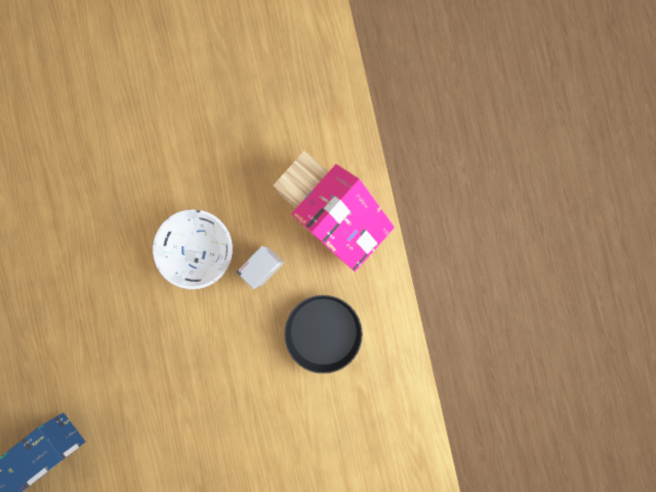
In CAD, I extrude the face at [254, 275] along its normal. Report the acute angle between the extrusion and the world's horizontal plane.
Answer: 90 deg
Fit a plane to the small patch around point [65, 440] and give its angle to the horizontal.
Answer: 90 deg
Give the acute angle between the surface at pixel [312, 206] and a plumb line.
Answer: 53 deg
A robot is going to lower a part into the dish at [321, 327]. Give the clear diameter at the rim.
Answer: 0.082 m
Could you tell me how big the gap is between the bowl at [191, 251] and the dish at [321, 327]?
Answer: 0.083 m
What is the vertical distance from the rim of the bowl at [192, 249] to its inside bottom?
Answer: 0.033 m
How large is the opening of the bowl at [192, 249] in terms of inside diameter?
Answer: 0.079 m
